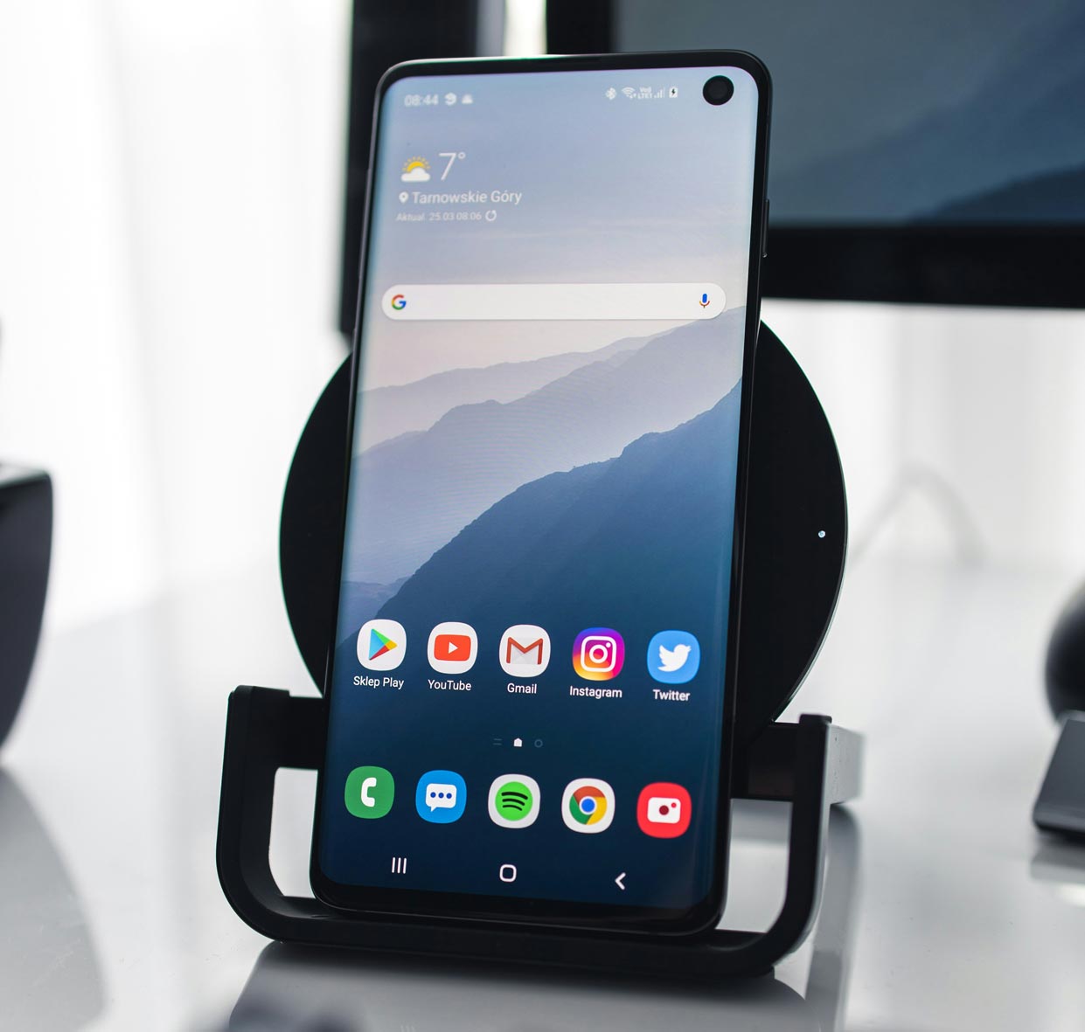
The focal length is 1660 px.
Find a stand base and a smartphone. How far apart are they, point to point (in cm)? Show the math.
Stand base: at (706, 955), depth ≈ 25.7 cm
Smartphone: at (545, 494), depth ≈ 29.0 cm
Difference in the image plane ≈ 7.6 cm
Depth difference = 29.0 − 25.7 = 3.3 cm
Distance = √(difference in the image plane² + depth difference²) = √(7.6² + 3.3²) = 8.3 cm
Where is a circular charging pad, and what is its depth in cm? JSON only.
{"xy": [769, 566], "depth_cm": 30.0}
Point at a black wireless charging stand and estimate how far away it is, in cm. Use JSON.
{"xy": [760, 742], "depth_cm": 29.0}
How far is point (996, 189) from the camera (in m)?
0.377
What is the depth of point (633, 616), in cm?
28.2
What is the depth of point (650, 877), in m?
0.269
